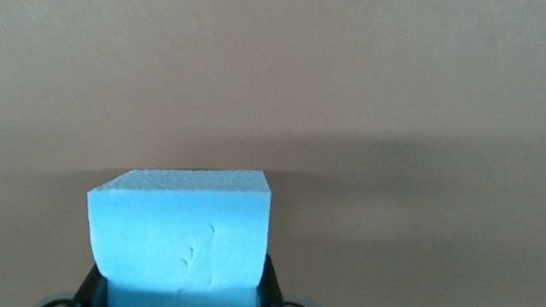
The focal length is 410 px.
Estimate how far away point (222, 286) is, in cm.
13.2
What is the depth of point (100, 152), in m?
0.206
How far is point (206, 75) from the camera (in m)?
0.200
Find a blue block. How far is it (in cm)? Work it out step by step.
Position in the image: (171, 231)
Endpoints: (90, 231), (268, 231)
Size in the image = 268 − 90 = 178 px
Actual size ≈ 5.7 cm
Depth = focal length × actual size ÷ size in the image = 410 × 5.7 ÷ 178 = 13.1 cm
